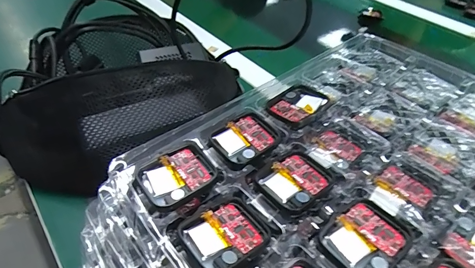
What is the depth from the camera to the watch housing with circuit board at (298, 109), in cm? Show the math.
Opposite edges: (266, 109), (330, 104)
Real size parallel to the image plane: about 5.0 cm
Size in pixels = sqrt((330 - 266)^2 + (109 - 104)^2) = 64 px
Focal length: about 320 px
Distance from the camera = focal length * real size / size in pixels = 320 * 5.0 / 64 = 25.0 cm
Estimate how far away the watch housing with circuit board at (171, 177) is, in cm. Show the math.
Opposite edges: (144, 194), (209, 161)
Real size parallel to the image plane: about 4.4 cm
Size in pixels = sqrt((209 - 144)^2 + (194 - 161)^2) = 73 px
Distance from the camera = focal length * real size / size in pixels = 320 * 4.4 / 73 = 19.3 cm
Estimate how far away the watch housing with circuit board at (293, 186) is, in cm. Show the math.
Opposite edges: (270, 200), (316, 162)
Real size parallel to the image plane: about 3.8 cm
Size in pixels = sqrt((316 - 270)^2 + (200 - 162)^2) = 60 px
Distance from the camera = focal length * real size / size in pixels = 320 * 3.8 / 60 = 20.3 cm
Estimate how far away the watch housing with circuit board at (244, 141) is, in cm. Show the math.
Opposite edges: (225, 163), (272, 127)
Real size parallel to the image plane: about 4.1 cm
Size in pixels = sqrt((272 - 225)^2 + (163 - 127)^2) = 59 px
Distance from the camera = focal length * real size / size in pixels = 320 * 4.1 / 59 = 22.2 cm
